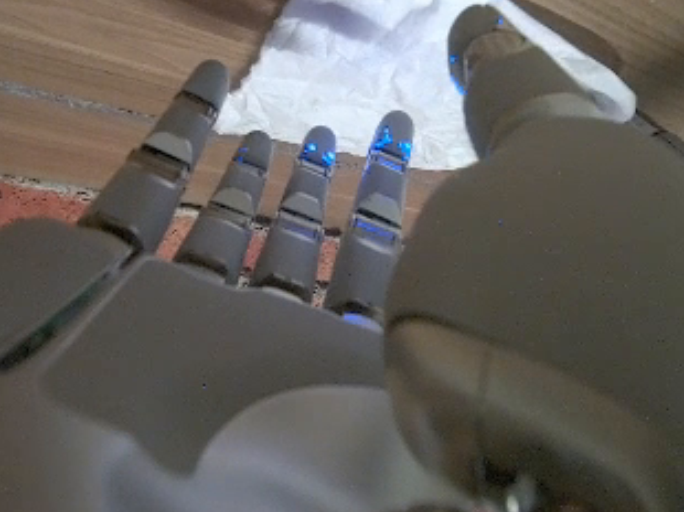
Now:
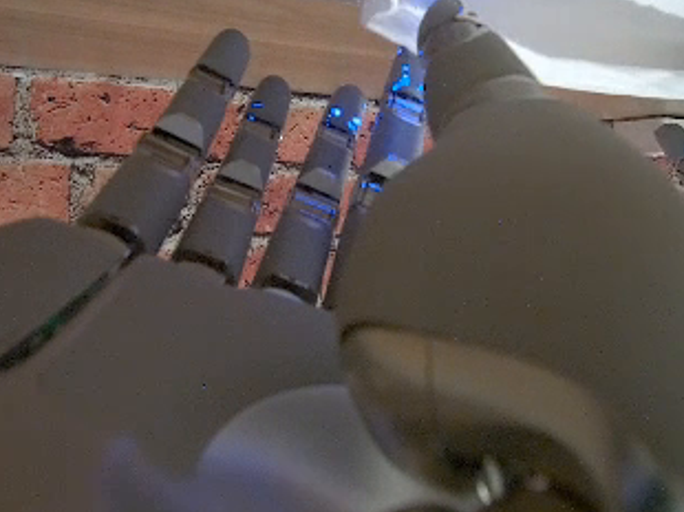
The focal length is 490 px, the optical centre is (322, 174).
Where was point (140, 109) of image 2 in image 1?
[28, 206]
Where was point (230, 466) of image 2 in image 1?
moved
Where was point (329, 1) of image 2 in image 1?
hidden
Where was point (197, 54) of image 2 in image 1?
[82, 162]
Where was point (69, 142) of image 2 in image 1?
out of view
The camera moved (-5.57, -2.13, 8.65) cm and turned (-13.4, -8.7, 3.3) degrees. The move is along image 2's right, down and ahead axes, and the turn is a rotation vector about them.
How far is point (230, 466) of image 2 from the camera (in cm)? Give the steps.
Same point in image 1: it moved, so can't triangulate
Depth by eye: about 5.3 cm
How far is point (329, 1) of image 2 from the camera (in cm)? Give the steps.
Same point in image 1: hidden, so can't triangulate
Depth by eye: about 24.4 cm
